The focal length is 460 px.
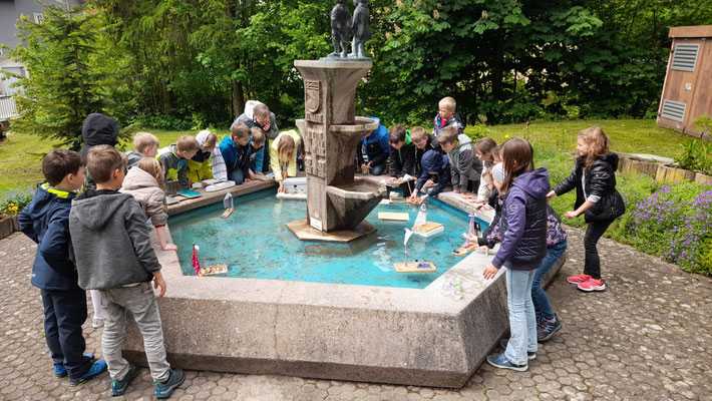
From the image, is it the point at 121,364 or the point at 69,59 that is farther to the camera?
the point at 69,59

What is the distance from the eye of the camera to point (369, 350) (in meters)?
3.65

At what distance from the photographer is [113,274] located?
3289 mm

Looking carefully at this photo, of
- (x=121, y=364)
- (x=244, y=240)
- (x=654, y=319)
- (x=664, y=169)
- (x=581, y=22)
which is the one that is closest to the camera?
(x=121, y=364)

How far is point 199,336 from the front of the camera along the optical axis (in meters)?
3.82

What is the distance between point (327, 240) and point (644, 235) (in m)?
4.34

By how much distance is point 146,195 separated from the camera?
15.5 feet

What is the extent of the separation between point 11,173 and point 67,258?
9229 mm

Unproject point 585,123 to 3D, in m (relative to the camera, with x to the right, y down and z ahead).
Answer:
(6.78, -2.27, 13.75)

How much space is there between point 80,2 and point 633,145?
1178 inches

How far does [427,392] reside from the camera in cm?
365

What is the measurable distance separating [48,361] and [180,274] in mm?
1300

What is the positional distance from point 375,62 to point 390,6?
76.3 inches

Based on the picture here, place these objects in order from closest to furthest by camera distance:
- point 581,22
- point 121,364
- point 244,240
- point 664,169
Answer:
point 121,364 → point 244,240 → point 664,169 → point 581,22

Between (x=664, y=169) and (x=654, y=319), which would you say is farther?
(x=664, y=169)

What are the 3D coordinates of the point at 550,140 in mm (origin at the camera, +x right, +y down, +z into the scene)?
(4701, -1445, 11250)

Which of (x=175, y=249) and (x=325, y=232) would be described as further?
(x=325, y=232)

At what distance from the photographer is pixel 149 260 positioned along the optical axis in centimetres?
334

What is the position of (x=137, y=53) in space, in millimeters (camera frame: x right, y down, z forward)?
(-9334, -6287, 19875)

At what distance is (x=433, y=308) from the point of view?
3.76 meters

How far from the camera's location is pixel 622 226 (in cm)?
662

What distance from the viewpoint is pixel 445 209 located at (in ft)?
23.4

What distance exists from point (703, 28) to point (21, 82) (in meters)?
14.5
